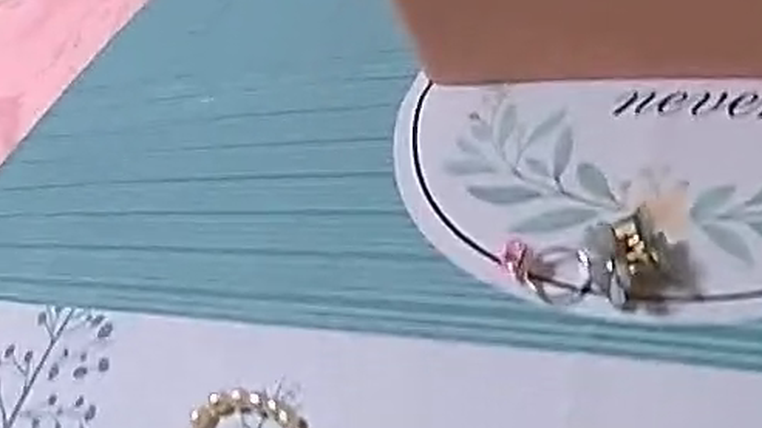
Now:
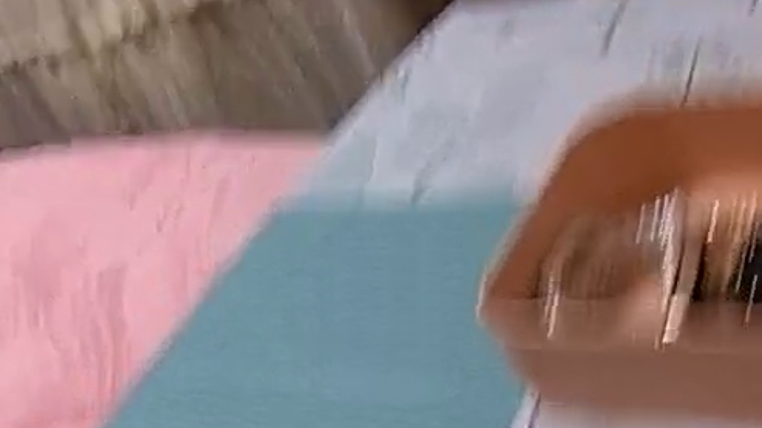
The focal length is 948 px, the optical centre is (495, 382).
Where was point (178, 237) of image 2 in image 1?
[76, 61]
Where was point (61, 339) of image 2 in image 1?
out of view
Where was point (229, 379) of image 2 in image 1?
[120, 112]
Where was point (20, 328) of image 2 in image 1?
out of view
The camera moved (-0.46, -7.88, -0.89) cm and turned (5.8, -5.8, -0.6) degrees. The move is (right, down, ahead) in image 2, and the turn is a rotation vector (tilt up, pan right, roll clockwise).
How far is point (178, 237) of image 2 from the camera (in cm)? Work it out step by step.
In image 1: (76, 61)
Lens distortion: too large to triangulate
Depth by eye ≈ 82.7 cm
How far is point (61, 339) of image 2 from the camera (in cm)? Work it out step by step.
In image 1: out of view, so can't triangulate
Depth by eye ≈ 79.5 cm
